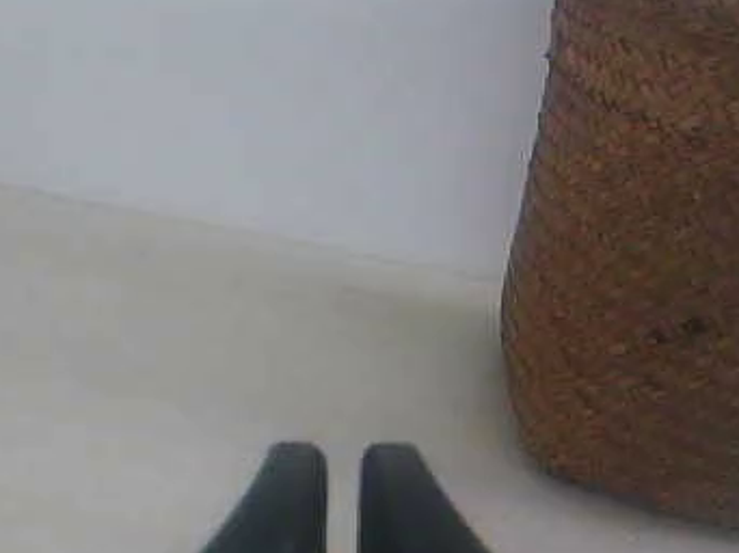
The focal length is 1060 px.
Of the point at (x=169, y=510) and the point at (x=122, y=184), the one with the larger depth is the point at (x=122, y=184).
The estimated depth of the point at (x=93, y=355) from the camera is 536 mm.
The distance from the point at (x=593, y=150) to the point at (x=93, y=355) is 265 mm.
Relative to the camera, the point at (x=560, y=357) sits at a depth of 504 mm.
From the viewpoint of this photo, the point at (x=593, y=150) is 476 mm away.
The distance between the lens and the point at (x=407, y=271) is 706 mm.
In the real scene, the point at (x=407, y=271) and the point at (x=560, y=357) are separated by 216 mm, point to point.
